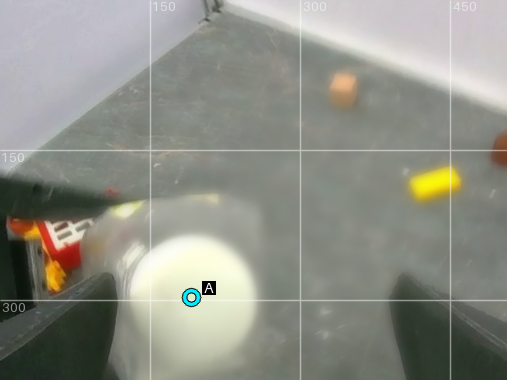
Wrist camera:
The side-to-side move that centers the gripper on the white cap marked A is 18 mm left.
